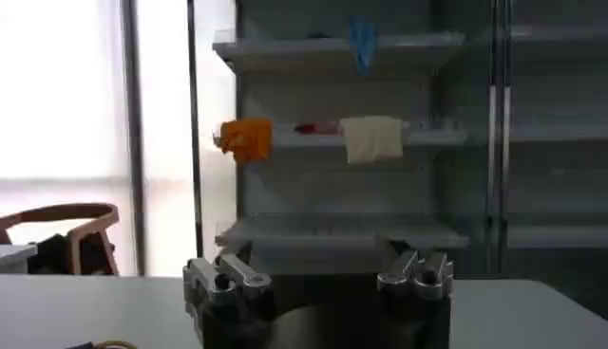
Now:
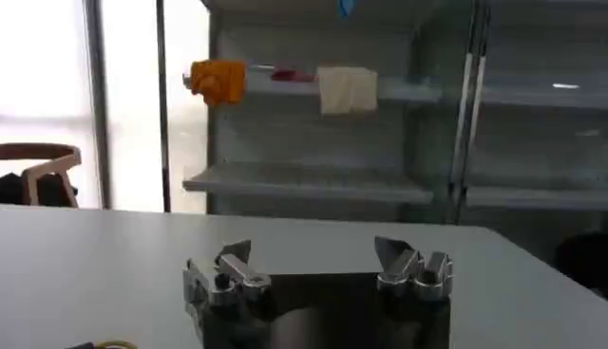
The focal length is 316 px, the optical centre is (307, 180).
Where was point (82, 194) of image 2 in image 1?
[119, 250]
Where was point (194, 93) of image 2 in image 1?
[224, 151]
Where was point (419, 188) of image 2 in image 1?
[454, 232]
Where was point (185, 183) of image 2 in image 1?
[217, 238]
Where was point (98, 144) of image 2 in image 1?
[134, 202]
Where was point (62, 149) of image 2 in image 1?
[102, 208]
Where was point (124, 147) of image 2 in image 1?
[159, 203]
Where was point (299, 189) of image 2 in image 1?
[330, 239]
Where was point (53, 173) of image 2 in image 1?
[94, 231]
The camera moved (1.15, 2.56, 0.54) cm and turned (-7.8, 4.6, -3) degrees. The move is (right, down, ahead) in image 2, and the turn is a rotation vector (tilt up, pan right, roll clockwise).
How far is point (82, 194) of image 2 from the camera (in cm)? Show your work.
Same point in image 1: (119, 250)
Lens distortion: small
With the camera's turn undone = (119, 250) rotated by (7.8, -4.6, 3) degrees = (84, 198)
Shift in y = 198 − 194 = 4 px, too small to triangulate
Depth by eye ≈ 183.0 cm
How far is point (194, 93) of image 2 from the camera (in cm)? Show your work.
Same point in image 1: (224, 151)
Lens distortion: small
With the camera's turn undone = (224, 151) rotated by (7.8, -4.6, 3) degrees = (197, 100)
Shift in y = 100 − 93 = 7 px, too small to triangulate
Depth by eye ≈ 108.6 cm
